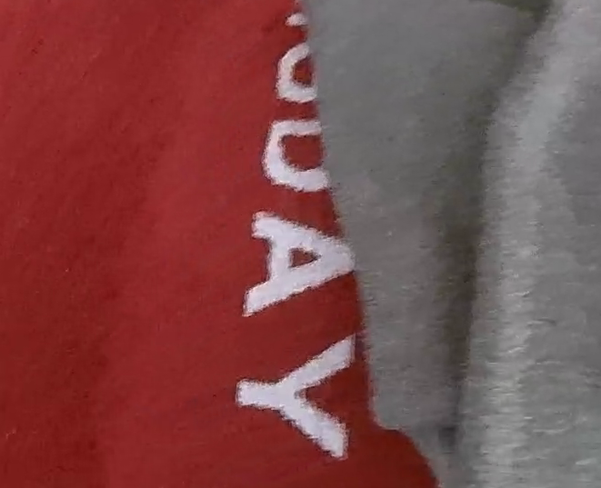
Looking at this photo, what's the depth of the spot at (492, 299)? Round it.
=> 15 cm
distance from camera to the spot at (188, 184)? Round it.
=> 19 cm
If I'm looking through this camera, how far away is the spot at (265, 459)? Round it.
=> 16 cm
